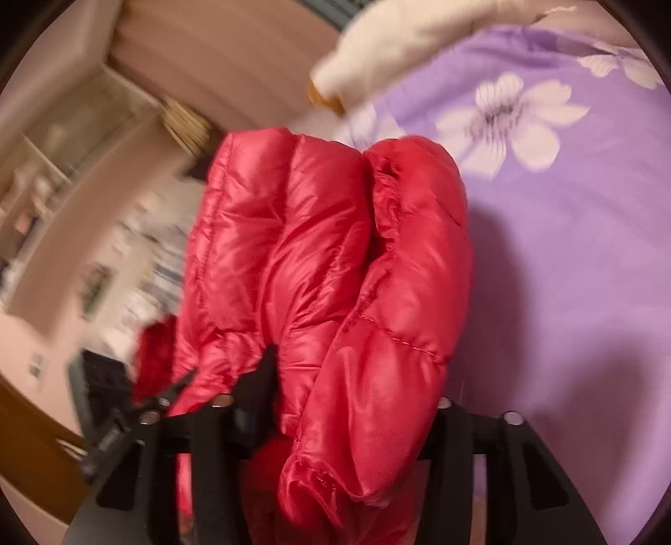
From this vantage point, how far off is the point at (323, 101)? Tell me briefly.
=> Looks like 507 millimeters.
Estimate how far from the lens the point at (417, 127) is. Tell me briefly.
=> Around 324 millimeters.
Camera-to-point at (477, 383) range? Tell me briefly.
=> About 128 millimeters from the camera.
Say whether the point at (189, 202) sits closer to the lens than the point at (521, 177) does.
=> no
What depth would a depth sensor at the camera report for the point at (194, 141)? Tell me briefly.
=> Approximately 1238 millimeters.
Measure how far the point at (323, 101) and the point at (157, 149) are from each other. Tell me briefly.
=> 1391 millimeters
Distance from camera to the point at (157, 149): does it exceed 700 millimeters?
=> yes
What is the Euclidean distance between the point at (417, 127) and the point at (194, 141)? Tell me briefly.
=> Just about 1505 millimeters.
